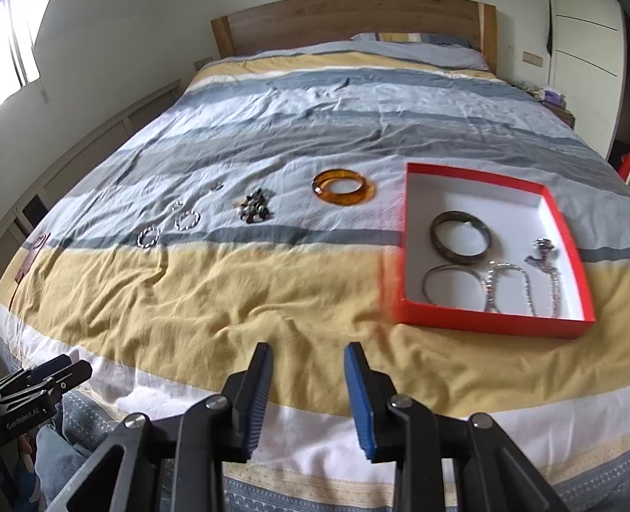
Input: Need depth of pixel (108, 406) from the camera.
Output: About 7.8 inches
Input: So how far away from us is pixel (382, 131) in this picture?
Output: About 19.4 inches
Input: What's the straight distance from pixel (496, 253) over to pixel (289, 404)?
Output: About 10.3 inches
Input: the depth at pixel (496, 253)?
Output: About 10.3 inches
Input: Say whether pixel (389, 305) is located less than 5.1 inches from the camera that shot this.
Output: Nope
